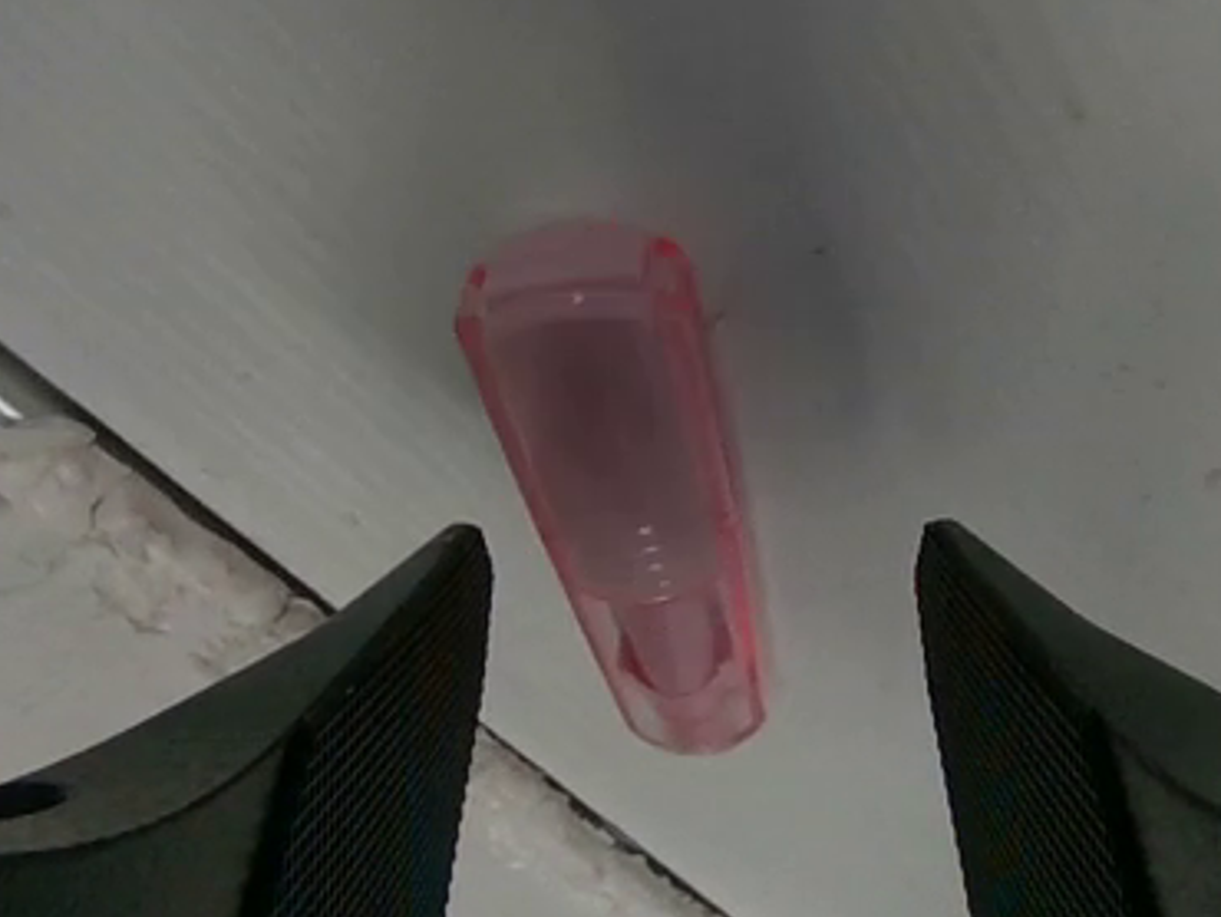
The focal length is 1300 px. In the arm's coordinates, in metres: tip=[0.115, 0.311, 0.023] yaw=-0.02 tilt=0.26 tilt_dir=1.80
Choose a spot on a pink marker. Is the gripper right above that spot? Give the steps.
Pink marker: pixel (618, 486)
Where the gripper would land: (708, 473)
Offset right in the picture ≈ -0.010 m
Offset up in the picture ≈ -0.001 m
Picture right, in the arm's axes = (cos(yaw), sin(yaw)) = (cos(-0.02), sin(-0.02)) = (1.000, -0.020)
Picture up, in the arm's axes = (-sin(yaw), cos(yaw)) = (0.020, 1.000)
Move = offset right · picture right + offset up · picture up = -0.010 · (1.000, -0.020) + (-0.001) · (0.020, 1.000) = (-0.010, -0.001) m
Target = tip + move = (0.115, 0.311) + (-0.010, -0.001) = (0.105, 0.310) m
Length of the move = √((-0.010)² + (-0.001)²) = 0.010 m
Lined up (within 0.02 m)? 0.010 < 0.02, so yes
